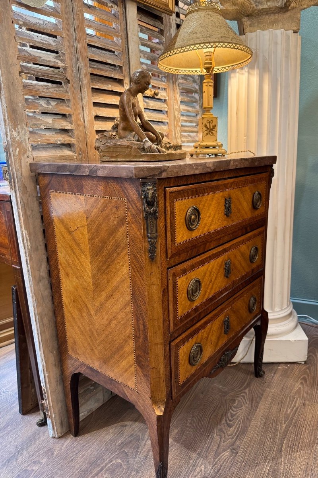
Prompt: Which is further into the scene, the white fluted column or the terracotta sculpture @ (135,131)? Reply in plain English.
Response: The white fluted column is the more distant one.

Prompt: Kindly provide the distance between the terracotta sculpture @ (135,131) and the white fluted column @ (275,137). Reply in plain English.
Response: roughly 0.88m

Prompt: Would you say the terracotta sculpture @ (135,131) is wider than 0.2m? Return a boolean.
Response: true

Prompt: Quick question, how long is the white fluted column? Reply in plain English.
Response: Looks like 1.59m.

Prompt: need width of the white fluted column
Reply in plain English.
Response: It's about 0.34m across.

